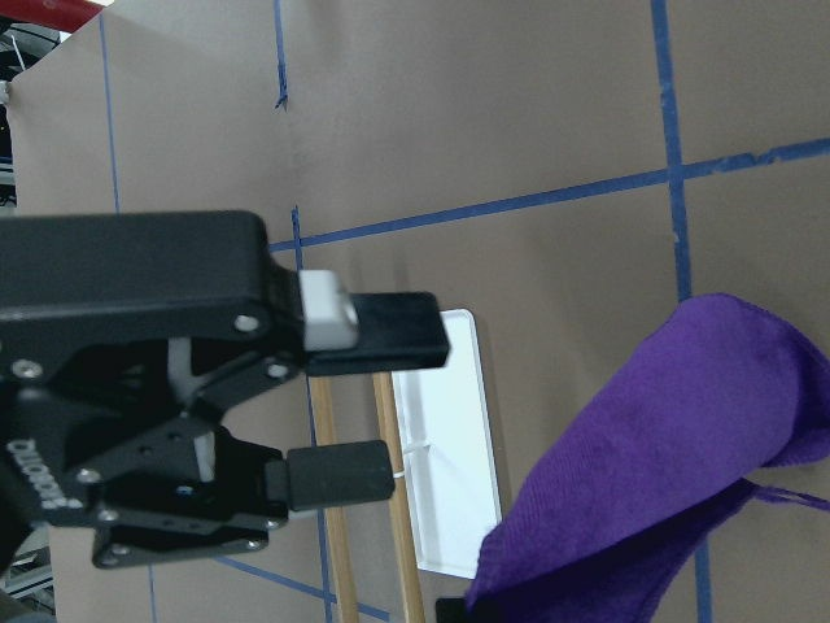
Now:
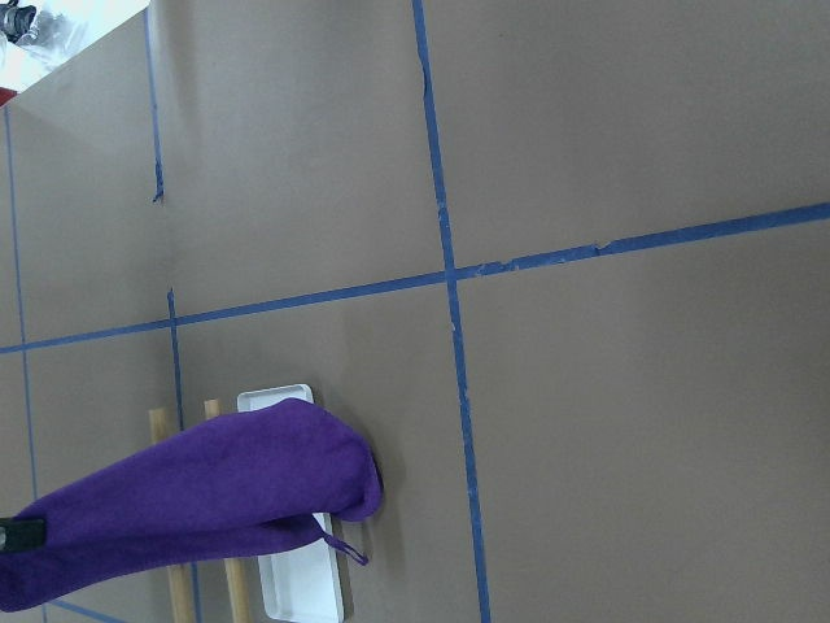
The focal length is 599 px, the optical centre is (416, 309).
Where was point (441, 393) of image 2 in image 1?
[653, 318]
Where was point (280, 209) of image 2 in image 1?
[438, 106]
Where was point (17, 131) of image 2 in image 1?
[113, 42]
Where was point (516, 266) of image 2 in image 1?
[777, 158]
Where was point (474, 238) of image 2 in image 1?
[713, 125]
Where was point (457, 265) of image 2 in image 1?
[685, 161]
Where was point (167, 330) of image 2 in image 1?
[291, 252]
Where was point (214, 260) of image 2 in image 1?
[350, 170]
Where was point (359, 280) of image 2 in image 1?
[543, 186]
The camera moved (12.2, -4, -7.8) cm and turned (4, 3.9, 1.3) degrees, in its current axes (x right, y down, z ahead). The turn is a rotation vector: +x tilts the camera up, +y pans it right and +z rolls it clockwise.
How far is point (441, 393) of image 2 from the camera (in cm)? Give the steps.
Match in image 1: (653, 318)
Lens distortion: small
Corrected for the turn = (653, 318) rotated by (-4, -3.9, -1.3) degrees = (608, 354)
Disparity in x = 608 - 441 = 167 px
Pixels from centre = 608 - 416 = 192 px
Depth = (focal length * move right - pixels from centre * move ahead) / disparity = (599 * 12.2 - 192 * (-7.8)) / 167 = (7307.8 - (-1497.6)) / 167 = 8805.4 / 167 = 52.7 cm
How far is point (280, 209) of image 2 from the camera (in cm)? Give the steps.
Match in image 1: (438, 106)
Lens distortion: small
Corrected for the turn = (438, 106) rotated by (-4, -3.9, -1.3) degrees = (393, 152)
Disparity in x = 393 - 280 = 113 px
Pixels from centre = 393 - 416 = -23 px
Depth = (focal length * move right - pixels from centre * move ahead) / disparity = (599 * 12.2 - (-23) * (-7.8)) / 113 = (7307.8 - 179.4) / 113 = 7128.4 / 113 = 63.1 cm
